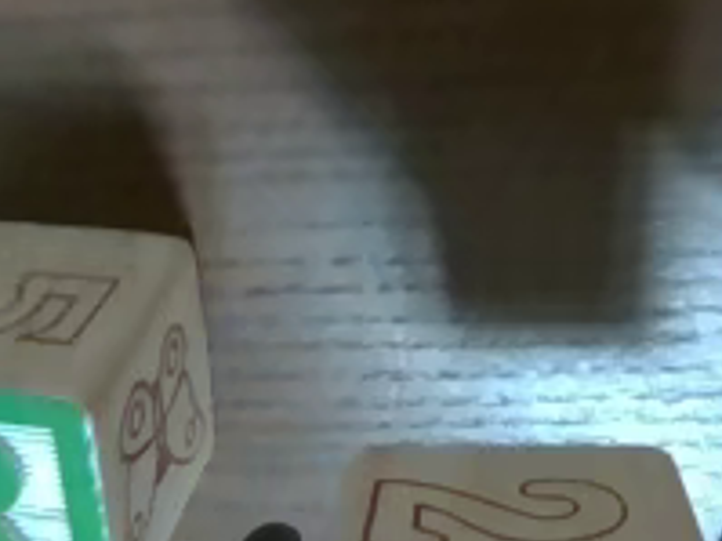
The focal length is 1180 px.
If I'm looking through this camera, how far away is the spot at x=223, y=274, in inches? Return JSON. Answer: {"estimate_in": 5.2}
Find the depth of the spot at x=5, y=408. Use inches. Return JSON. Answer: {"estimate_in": 4.3}
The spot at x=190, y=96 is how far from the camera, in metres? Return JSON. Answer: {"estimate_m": 0.123}
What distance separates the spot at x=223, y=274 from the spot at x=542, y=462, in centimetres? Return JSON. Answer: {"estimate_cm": 4.7}
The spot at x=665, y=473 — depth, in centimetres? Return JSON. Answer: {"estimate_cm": 9.7}
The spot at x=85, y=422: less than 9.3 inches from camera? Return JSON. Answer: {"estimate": true}
